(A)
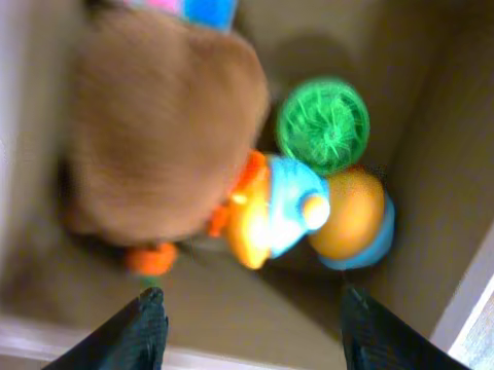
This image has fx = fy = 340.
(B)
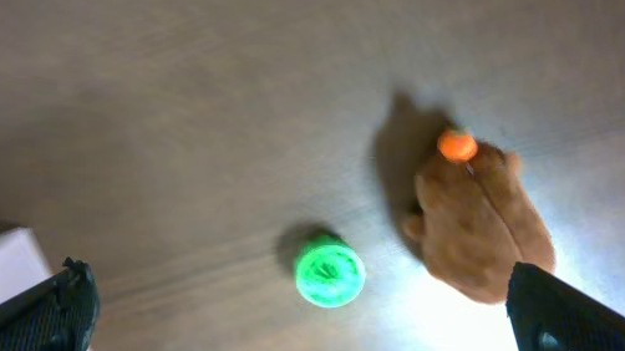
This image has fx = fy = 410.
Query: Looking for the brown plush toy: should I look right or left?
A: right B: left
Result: A: right
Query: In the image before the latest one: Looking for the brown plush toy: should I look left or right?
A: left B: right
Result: A: left
